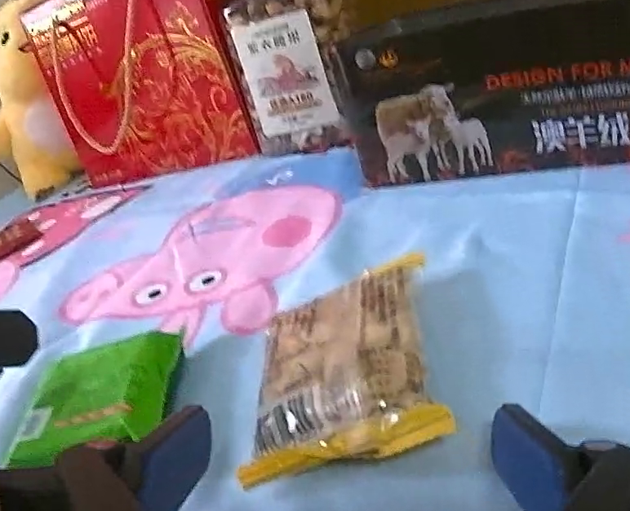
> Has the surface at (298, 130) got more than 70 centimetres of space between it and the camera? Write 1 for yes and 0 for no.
0
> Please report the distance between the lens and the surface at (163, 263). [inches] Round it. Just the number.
13
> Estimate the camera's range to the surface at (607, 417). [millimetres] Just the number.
147
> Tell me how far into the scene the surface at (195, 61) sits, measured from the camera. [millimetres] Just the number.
466
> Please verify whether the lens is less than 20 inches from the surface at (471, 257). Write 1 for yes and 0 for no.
1
